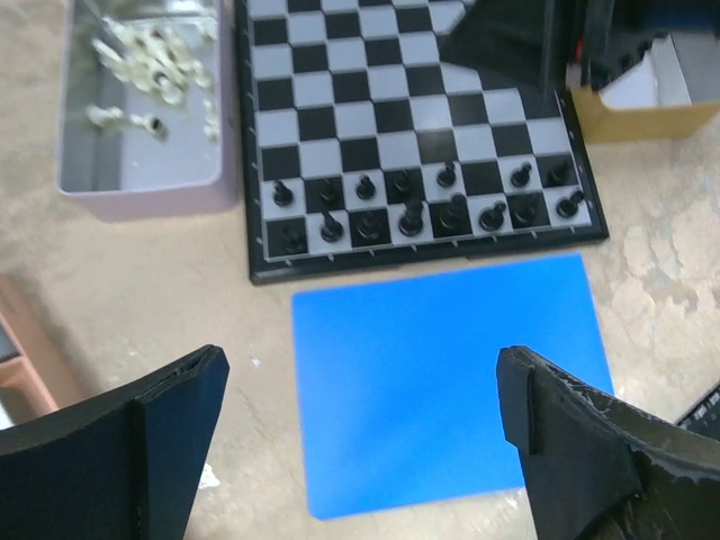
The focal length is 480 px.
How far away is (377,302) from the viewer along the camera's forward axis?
0.366 metres

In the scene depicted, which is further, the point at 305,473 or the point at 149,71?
the point at 149,71

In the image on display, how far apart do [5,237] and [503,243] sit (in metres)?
0.386

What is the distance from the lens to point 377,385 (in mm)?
349

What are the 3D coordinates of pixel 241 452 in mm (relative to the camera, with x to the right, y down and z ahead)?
(-83, 128, 343)

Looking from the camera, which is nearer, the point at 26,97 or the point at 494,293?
the point at 494,293

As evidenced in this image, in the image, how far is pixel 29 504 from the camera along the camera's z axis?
6.9 cm

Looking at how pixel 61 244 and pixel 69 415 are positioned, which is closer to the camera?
pixel 69 415

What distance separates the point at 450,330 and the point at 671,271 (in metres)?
0.191

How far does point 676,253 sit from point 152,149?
0.440 metres

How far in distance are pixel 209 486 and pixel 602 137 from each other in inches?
16.16

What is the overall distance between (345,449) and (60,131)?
305 mm

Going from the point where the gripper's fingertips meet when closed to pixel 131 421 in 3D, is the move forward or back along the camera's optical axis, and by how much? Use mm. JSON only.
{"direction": "back", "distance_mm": 53}

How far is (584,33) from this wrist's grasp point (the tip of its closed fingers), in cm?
15.6

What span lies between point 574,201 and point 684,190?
4.86 inches

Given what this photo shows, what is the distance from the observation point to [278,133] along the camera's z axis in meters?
0.395

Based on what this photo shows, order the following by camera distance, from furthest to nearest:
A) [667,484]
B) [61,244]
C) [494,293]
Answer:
[61,244], [494,293], [667,484]

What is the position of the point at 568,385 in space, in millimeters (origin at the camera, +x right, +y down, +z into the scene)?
(47, 26, 105)

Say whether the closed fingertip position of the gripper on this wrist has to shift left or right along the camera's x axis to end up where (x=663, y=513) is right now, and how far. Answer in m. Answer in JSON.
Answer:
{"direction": "right", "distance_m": 0.039}

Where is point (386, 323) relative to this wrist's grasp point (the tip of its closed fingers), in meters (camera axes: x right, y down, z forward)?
(0.018, 0.013, 0.213)

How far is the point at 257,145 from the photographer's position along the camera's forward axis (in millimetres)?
393

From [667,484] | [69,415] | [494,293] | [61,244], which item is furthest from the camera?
[61,244]

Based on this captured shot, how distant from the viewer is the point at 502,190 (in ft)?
1.241

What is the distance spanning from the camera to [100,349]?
36.6 centimetres

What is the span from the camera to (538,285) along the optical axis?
0.359 metres

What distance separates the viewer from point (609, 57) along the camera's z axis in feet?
0.619

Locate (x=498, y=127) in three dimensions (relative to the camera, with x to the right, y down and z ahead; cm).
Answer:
(11.6, -11.8, 39.4)
